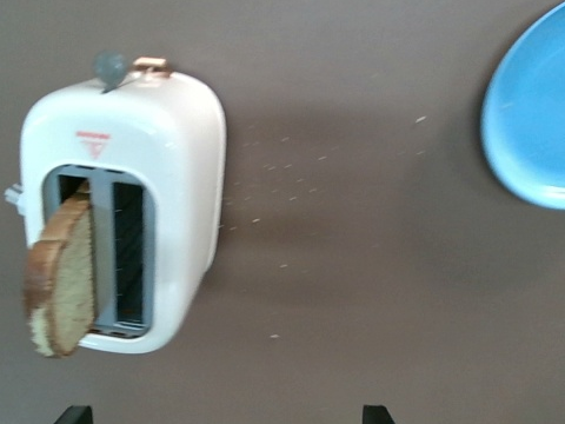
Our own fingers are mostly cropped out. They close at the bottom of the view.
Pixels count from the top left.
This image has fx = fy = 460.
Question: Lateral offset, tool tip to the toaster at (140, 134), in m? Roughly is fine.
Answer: 0.07 meters left

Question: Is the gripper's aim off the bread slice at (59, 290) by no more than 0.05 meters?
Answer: no

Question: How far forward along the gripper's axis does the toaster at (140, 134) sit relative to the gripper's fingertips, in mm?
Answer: 162 millimeters

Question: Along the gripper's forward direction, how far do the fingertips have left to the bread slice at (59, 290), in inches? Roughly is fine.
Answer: 6 inches

